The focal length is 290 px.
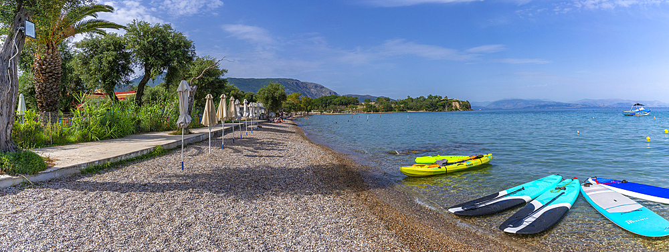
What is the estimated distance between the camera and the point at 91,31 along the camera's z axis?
17.0 m

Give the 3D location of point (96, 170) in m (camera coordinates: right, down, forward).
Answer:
(-5.78, 1.07, 6.95)

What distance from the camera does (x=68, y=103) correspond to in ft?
72.1

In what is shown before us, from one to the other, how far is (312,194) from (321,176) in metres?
2.12

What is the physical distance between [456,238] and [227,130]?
1930 cm

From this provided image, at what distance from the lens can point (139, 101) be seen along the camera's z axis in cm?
2012

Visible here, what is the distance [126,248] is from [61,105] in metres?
25.0

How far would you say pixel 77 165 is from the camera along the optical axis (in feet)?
21.7

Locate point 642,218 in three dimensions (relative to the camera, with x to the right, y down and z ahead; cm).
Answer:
(630, 190, 586)

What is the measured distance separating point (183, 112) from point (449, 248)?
862 centimetres

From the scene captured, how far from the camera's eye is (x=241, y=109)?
40875 millimetres

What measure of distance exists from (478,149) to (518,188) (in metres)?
9.80

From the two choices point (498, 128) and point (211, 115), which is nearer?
point (211, 115)

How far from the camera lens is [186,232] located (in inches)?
165

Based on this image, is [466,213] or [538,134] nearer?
[466,213]

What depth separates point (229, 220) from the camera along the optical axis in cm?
477

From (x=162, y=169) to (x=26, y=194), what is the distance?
2.71 metres

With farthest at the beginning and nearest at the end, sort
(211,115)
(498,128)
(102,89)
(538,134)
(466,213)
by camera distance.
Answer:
(498,128)
(538,134)
(102,89)
(211,115)
(466,213)

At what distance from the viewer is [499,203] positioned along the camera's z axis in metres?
6.78

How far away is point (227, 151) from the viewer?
11.8 metres

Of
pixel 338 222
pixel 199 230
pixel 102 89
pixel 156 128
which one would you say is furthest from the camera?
pixel 102 89

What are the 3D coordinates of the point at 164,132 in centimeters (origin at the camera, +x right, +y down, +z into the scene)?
(-974, 34, 1639)
